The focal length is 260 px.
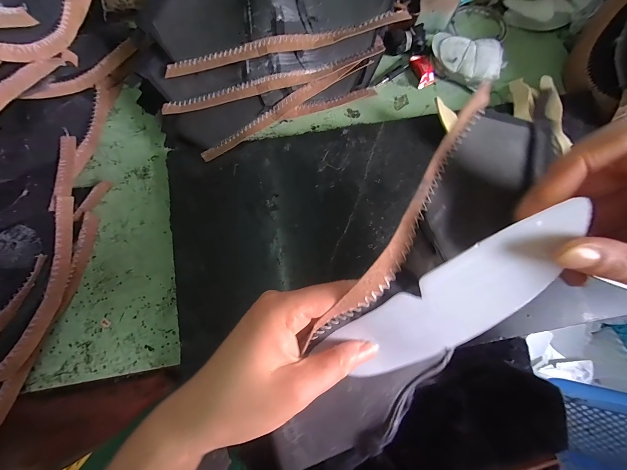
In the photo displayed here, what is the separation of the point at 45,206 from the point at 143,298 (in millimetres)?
154

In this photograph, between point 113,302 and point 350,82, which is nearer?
point 113,302

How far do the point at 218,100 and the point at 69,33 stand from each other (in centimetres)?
20.7

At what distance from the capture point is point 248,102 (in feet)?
1.074

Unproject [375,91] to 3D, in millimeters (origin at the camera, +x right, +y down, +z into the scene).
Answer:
(92, -212, 391)

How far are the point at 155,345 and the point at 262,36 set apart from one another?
0.375m

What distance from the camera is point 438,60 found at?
1.283 feet

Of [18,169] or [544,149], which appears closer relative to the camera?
[544,149]

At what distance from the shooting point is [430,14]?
1.304ft

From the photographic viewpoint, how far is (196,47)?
1.000ft

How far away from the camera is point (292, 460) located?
0.606 ft

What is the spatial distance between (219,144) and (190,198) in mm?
80

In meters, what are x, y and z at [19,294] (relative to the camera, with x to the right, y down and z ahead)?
(-0.309, 0.063, 0.278)

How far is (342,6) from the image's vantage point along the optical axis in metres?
0.296

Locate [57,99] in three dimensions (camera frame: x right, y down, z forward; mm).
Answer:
(-335, -177, 346)

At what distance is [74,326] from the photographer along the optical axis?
316mm

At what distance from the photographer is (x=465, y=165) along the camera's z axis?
7.02 inches

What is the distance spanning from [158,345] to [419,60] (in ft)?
1.734

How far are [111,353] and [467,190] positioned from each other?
1.328ft

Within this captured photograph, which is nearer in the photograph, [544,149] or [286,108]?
[544,149]

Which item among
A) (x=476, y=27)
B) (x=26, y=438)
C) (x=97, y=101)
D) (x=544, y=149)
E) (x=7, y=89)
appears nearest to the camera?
(x=544, y=149)

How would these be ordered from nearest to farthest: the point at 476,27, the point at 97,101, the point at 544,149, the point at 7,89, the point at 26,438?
1. the point at 544,149
2. the point at 7,89
3. the point at 26,438
4. the point at 97,101
5. the point at 476,27

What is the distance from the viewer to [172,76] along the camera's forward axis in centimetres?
31.5
